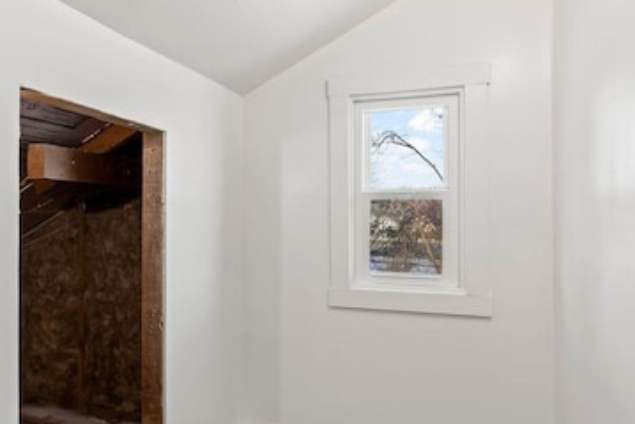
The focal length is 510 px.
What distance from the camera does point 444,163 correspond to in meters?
2.62

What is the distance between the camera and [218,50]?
7.05 ft

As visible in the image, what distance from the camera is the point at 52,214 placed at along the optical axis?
3.12 m

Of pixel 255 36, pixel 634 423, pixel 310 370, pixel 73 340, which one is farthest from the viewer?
pixel 73 340

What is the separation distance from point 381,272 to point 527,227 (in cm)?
72

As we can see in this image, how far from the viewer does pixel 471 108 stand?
8.17 feet

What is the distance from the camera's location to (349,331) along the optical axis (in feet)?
8.65

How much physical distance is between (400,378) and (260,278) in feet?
2.86

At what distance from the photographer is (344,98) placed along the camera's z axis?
2623 millimetres

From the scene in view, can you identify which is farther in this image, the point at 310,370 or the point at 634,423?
the point at 310,370

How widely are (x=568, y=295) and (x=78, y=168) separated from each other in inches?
87.9

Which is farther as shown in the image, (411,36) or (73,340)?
(73,340)

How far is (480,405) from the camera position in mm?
2492

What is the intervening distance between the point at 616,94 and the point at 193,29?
141 centimetres

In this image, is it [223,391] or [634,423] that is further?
[223,391]

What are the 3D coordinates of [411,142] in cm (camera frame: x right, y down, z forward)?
(46, -36, 267)

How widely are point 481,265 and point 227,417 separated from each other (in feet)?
4.86

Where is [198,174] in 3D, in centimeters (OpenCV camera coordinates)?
(-56, -18, 230)

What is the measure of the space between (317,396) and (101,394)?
1.49 meters

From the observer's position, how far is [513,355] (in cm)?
246

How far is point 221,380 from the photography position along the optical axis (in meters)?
2.52

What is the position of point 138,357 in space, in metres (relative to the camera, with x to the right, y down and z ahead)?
(-1.14, 0.92, 3.09)

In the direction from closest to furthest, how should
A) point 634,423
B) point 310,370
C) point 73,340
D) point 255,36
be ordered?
point 634,423
point 255,36
point 310,370
point 73,340
